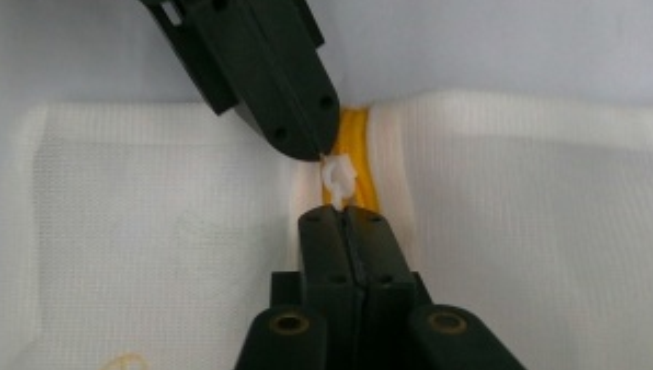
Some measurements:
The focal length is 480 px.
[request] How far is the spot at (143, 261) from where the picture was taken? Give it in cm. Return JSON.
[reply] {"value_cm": 11.4}
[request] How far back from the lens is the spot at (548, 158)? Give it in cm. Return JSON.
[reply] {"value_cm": 12.7}
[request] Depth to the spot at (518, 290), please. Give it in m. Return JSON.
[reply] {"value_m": 0.121}
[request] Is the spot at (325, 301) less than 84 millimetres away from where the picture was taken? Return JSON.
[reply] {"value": true}
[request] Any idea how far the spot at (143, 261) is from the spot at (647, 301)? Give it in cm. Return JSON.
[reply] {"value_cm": 12.8}
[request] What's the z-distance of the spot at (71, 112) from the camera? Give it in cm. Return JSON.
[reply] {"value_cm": 11.7}
